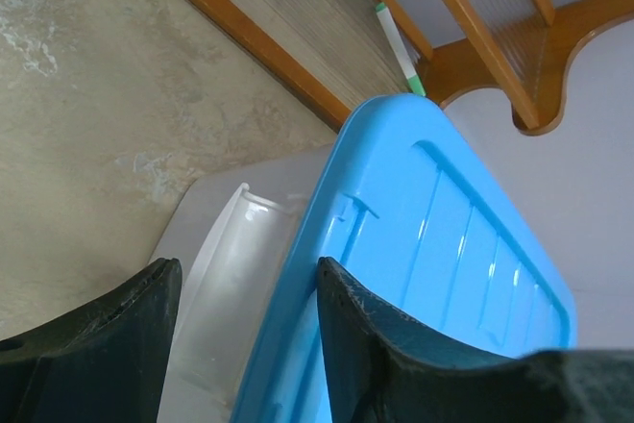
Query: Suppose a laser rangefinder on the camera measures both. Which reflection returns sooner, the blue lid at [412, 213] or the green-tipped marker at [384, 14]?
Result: the blue lid
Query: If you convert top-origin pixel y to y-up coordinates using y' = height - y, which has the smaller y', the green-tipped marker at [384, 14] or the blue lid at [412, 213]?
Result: the blue lid
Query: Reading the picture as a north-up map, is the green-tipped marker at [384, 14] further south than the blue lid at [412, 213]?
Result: no
